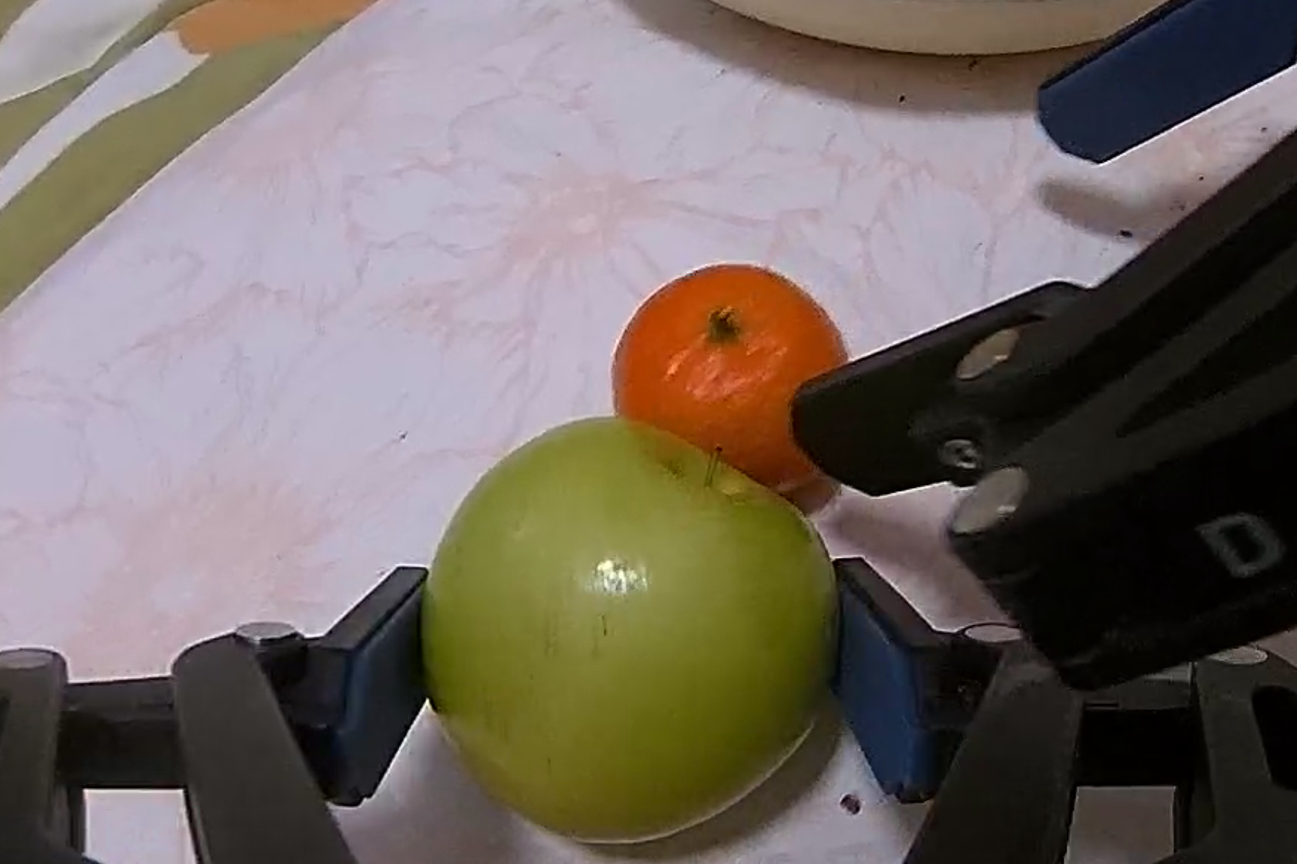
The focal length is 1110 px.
Suppose you stand behind the camera facing the same way. Which shoulder, right or left, is the bowl near <854, 8> closer to?
right
If the photo were mistakenly rotated 180 degrees and then flipped top-to-bottom, which side of centre would the bowl near <854, 8> be on, right or left?
left
